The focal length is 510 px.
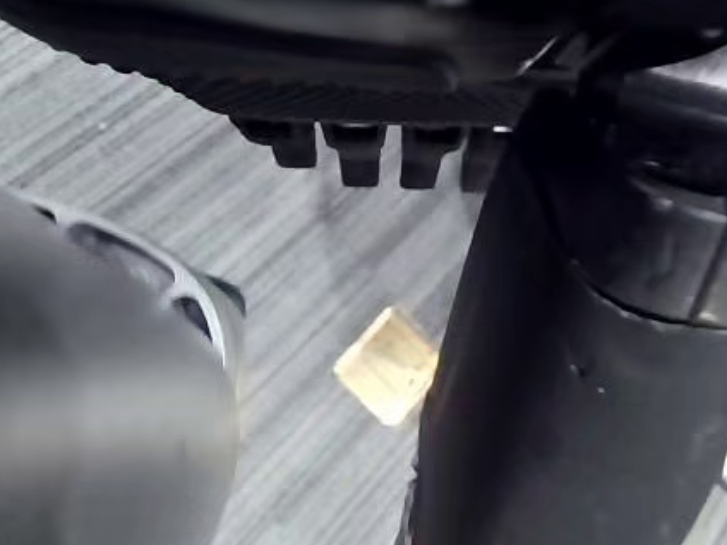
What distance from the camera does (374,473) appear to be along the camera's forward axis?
2.332ft

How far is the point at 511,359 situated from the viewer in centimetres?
6.8

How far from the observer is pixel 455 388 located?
7.9 cm

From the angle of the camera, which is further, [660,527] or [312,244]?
[312,244]

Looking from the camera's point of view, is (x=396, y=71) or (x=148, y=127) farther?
(x=148, y=127)

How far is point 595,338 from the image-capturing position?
0.06m

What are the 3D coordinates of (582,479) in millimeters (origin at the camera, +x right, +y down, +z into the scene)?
(29, 28, 66)

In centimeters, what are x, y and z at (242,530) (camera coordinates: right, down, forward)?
(-14.8, 32.2, 66.5)

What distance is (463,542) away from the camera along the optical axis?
77 mm

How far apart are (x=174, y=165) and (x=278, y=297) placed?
0.656ft

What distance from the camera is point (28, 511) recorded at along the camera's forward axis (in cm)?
15.4

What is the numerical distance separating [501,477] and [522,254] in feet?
0.11

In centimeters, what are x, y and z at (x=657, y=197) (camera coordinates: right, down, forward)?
(3.3, -0.8, 5.4)

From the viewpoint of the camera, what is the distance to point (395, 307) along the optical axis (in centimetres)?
71.7

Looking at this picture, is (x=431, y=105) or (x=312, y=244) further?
(x=312, y=244)

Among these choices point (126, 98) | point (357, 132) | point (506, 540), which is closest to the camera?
point (506, 540)

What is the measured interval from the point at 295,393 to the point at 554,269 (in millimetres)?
651

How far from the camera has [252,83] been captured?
0.07 metres

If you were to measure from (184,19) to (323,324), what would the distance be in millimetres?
645

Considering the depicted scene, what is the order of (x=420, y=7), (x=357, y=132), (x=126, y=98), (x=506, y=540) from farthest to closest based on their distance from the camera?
1. (x=126, y=98)
2. (x=357, y=132)
3. (x=506, y=540)
4. (x=420, y=7)

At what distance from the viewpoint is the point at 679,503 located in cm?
6.3

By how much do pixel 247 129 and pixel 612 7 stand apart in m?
0.07
